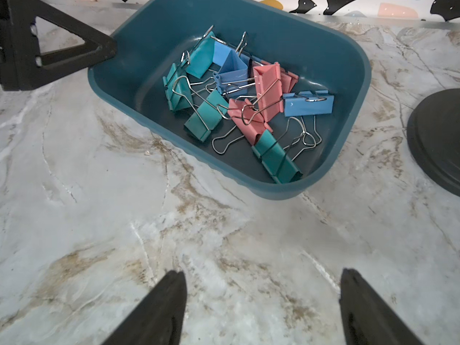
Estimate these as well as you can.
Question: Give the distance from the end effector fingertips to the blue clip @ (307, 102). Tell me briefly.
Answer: approx 0.187 meters

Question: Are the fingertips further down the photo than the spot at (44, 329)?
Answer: no

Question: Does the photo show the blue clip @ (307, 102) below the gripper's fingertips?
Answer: no

